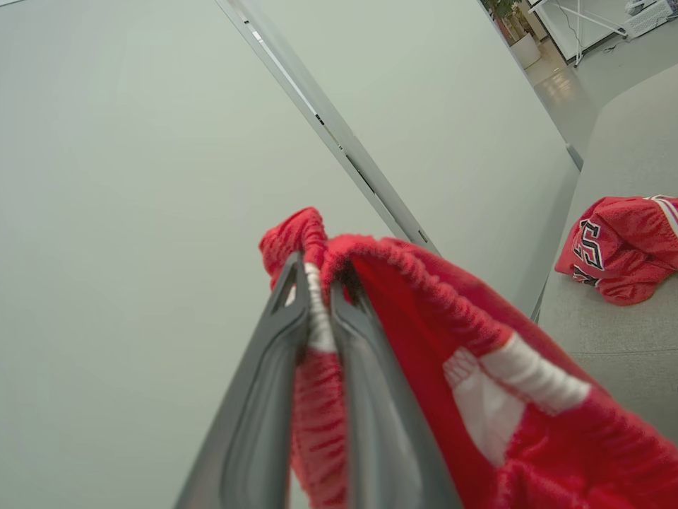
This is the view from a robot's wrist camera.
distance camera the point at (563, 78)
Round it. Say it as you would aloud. three hundred forty-four centimetres
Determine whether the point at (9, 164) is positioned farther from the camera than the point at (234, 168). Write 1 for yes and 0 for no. 0
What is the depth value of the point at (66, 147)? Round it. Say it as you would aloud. forty-three centimetres
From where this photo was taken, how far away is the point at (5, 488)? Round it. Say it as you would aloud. thirty-three centimetres
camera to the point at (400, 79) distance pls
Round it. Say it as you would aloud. ninety-one centimetres
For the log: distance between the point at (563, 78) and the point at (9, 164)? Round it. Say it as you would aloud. four hundred thirty-six centimetres
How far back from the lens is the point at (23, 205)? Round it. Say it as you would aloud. thirty-eight centimetres
